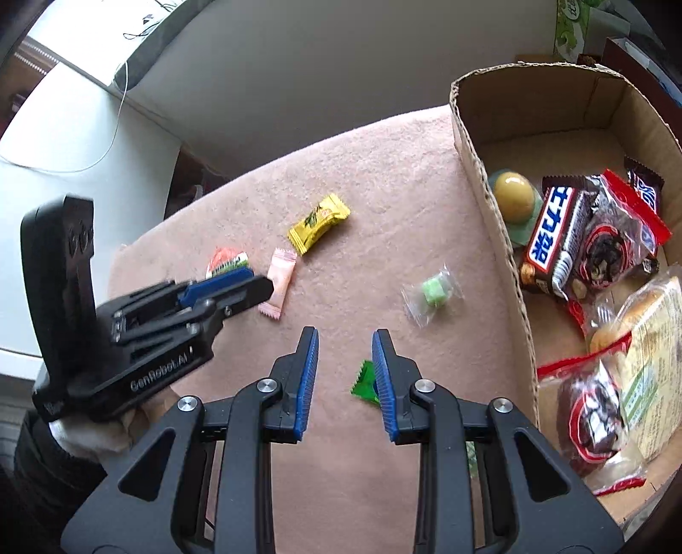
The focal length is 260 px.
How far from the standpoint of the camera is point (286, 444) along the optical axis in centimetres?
16.3

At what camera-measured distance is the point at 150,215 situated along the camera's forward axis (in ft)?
1.66

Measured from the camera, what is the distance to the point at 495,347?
0.426 ft

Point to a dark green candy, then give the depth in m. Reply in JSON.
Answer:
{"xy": [365, 381], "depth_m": 0.153}

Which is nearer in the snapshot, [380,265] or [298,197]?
[380,265]

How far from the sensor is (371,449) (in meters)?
0.14

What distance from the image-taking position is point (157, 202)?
531 millimetres

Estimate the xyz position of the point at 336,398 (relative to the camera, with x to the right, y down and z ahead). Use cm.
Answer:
(-0.4, 8.5, 15.9)

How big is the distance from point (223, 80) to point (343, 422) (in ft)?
2.29

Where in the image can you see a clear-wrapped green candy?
(433, 292)

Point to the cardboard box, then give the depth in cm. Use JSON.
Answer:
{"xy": [481, 179], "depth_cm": 9.2}

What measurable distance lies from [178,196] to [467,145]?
88.4cm

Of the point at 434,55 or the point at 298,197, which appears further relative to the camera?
the point at 434,55

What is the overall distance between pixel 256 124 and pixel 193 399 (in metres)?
0.75

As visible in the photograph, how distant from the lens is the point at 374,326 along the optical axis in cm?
16.1

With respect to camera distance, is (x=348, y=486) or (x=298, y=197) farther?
(x=298, y=197)

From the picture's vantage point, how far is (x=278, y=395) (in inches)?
2.91

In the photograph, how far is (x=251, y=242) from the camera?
0.22 m

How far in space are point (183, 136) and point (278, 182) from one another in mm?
641

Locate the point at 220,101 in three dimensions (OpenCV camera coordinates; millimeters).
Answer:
(-316, -434, 523)
